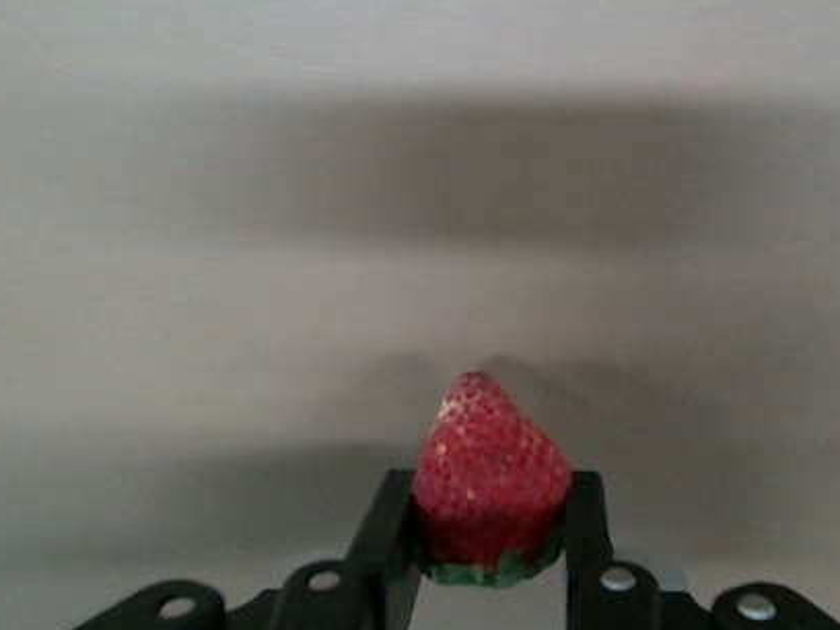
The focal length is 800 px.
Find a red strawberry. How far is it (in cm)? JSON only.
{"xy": [495, 476], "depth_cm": 13.8}
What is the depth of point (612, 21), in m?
0.152
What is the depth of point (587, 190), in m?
0.160
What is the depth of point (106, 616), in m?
0.107
